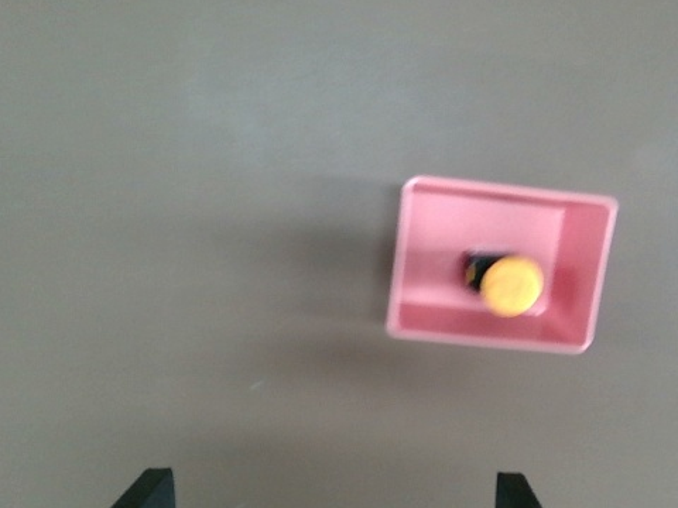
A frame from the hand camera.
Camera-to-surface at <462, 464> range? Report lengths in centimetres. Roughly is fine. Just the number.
46
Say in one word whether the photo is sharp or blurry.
Blurry
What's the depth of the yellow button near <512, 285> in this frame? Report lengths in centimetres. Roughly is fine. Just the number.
36
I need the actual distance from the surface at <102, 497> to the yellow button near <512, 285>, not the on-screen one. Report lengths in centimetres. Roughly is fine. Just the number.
39
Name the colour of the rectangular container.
Pink
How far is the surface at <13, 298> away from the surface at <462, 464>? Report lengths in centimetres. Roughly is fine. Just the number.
40
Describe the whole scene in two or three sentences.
A pink rectangular container sits on a plain grey surface, holding a small black object with a round yellow top. The tips of two dark gripper fingers show at the bottom edge of the photo, and the rest of the surface is mostly empty.
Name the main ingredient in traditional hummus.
Chickpeas
